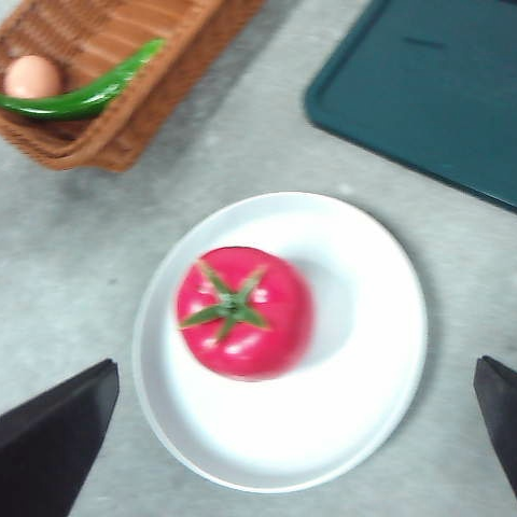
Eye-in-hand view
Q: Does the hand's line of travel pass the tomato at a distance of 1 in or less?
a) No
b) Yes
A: a
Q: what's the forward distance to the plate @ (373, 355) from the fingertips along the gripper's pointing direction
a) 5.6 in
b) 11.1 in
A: a
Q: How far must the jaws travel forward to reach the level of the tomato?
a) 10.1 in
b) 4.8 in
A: b
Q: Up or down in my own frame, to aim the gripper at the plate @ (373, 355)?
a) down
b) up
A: a
